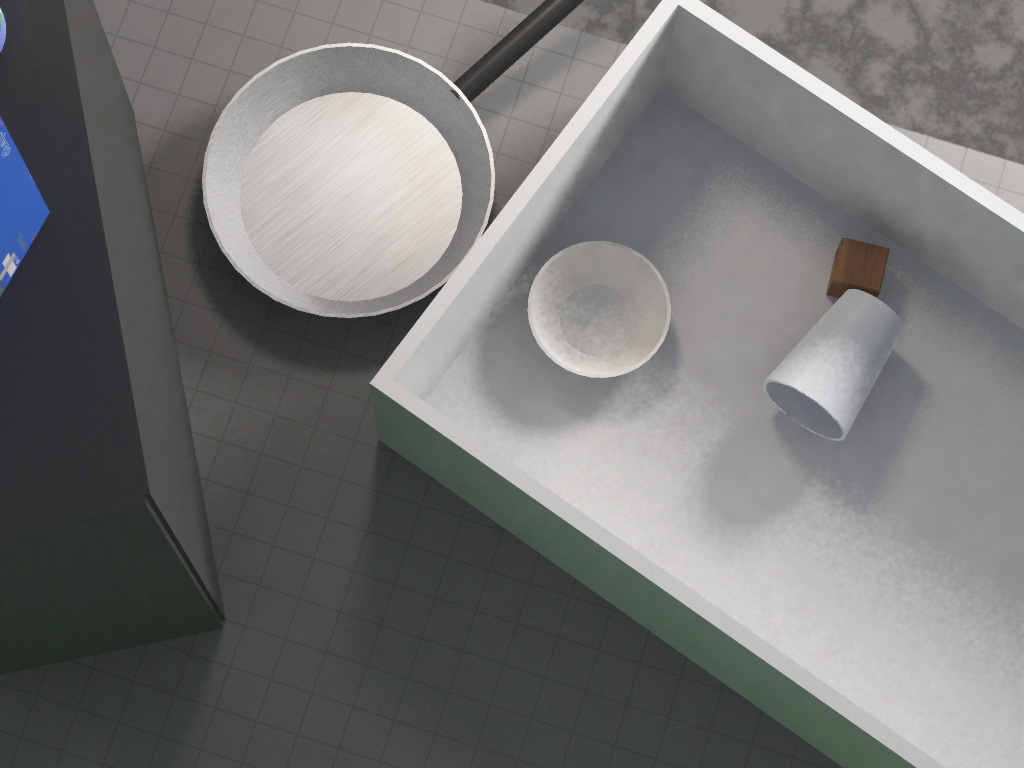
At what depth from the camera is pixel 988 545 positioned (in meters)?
1.852

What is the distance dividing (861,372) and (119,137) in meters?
0.606

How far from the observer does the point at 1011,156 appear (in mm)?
2707

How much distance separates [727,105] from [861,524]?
1.186 feet

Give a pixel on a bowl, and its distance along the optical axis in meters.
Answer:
[599,309], 1.894 meters

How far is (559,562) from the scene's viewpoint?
71.93 inches

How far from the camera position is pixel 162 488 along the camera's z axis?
4.860ft

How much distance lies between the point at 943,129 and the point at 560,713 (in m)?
1.163

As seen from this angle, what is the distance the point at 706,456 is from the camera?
186.7 centimetres

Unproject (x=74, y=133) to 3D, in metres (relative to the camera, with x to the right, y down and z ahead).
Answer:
(-0.276, -0.158, 1.448)

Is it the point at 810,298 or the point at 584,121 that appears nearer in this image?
the point at 584,121

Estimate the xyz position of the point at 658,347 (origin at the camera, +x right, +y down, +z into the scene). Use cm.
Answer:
(11.8, -2.9, 185.3)

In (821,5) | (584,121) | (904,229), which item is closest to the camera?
(584,121)

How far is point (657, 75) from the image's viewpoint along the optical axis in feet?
6.236

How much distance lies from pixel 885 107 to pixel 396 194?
3.214 ft

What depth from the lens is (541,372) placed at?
6.178 ft

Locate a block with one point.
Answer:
(857, 268)

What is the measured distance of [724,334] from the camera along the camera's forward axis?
1895 mm

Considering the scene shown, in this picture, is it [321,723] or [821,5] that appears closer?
[321,723]
